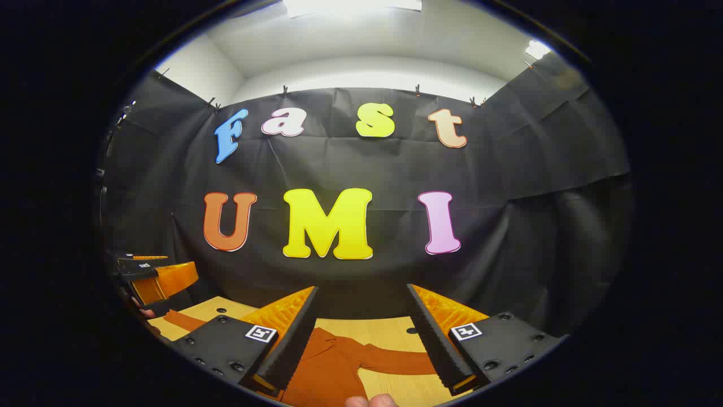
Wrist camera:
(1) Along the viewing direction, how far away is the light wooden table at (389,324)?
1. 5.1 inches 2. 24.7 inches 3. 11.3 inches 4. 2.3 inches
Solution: 2.
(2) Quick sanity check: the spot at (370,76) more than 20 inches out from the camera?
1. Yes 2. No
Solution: 1.
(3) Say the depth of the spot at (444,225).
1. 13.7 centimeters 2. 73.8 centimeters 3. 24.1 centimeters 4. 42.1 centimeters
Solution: 2.
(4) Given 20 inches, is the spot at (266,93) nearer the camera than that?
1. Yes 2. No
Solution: 2.
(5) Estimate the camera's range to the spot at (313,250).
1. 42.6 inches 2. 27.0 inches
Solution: 2.
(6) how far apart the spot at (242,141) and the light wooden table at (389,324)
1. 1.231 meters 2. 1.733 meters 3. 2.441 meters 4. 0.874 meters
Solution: 1.
